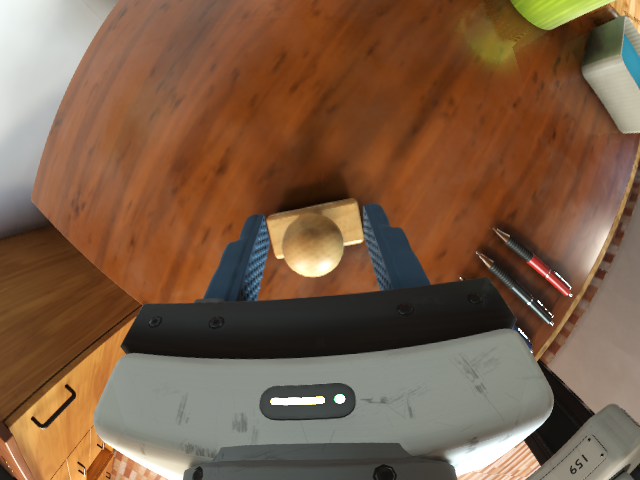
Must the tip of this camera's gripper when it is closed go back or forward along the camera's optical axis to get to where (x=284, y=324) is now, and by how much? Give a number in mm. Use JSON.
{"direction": "back", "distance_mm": 94}

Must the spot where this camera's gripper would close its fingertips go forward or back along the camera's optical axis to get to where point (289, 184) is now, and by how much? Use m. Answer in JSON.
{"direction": "forward", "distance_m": 0.035}

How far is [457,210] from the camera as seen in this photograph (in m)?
0.20

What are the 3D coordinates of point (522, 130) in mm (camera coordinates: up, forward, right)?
(92, 185, 170)

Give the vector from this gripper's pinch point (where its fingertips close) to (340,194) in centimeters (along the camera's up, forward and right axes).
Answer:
(2.3, 3.6, 1.7)

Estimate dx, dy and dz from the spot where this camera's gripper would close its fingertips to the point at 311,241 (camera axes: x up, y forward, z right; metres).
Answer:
(-0.010, -0.034, -0.001)

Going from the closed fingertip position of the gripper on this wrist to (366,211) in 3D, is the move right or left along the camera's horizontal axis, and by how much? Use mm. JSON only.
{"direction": "right", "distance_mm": 28}

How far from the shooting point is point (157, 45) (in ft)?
0.57

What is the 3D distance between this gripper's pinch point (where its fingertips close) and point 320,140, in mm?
67

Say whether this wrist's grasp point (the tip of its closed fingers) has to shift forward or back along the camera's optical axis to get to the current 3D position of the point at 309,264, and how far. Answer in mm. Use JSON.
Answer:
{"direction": "back", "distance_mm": 31}

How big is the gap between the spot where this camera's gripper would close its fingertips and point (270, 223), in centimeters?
3.8

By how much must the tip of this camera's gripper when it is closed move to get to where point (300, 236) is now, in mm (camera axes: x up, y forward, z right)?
(-8, -33, -6)

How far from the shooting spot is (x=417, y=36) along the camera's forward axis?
0.565 feet

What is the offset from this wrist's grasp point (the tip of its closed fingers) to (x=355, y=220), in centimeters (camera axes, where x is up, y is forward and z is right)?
(0.4, 2.2, 2.6)

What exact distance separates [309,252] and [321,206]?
0.06 m

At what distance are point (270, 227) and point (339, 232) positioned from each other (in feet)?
0.21

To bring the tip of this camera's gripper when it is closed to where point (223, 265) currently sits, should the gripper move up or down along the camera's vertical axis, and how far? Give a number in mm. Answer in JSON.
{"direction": "down", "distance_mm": 20}

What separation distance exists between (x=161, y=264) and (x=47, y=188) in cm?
17.2

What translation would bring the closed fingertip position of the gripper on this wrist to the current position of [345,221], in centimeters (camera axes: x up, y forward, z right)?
(0.3, 2.3, 2.0)

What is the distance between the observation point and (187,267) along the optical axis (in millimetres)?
212
